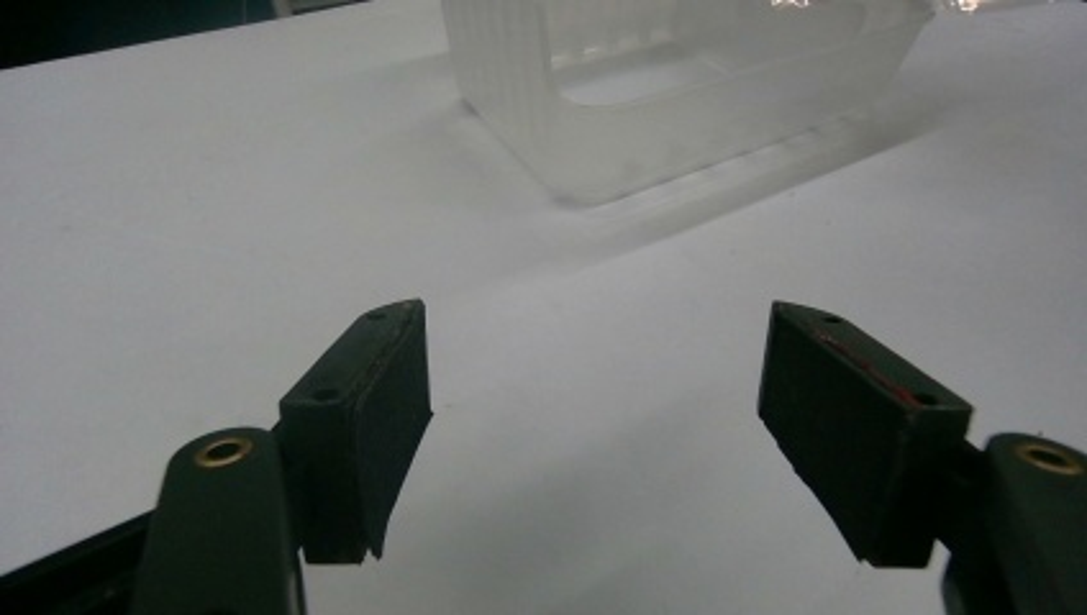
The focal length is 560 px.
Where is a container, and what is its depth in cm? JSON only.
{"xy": [721, 96], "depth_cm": 23.4}
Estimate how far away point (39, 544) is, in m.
0.147
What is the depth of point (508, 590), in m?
0.141
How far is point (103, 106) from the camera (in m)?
0.296
